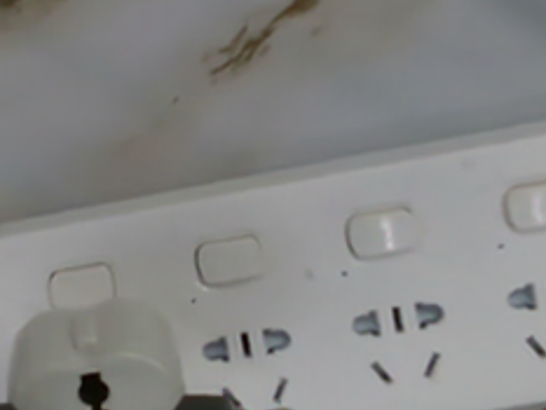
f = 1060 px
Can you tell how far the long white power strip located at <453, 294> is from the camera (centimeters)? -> Roughly 29.4 cm.
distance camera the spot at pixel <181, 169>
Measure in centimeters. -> I'd say 32.1 cm.
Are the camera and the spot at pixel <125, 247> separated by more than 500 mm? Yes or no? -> No.
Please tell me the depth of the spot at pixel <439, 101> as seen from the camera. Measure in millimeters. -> Somewhere near 324 mm.
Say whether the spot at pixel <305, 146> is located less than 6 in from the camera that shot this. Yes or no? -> No.
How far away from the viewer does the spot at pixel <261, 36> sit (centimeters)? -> About 31.6 cm from the camera.
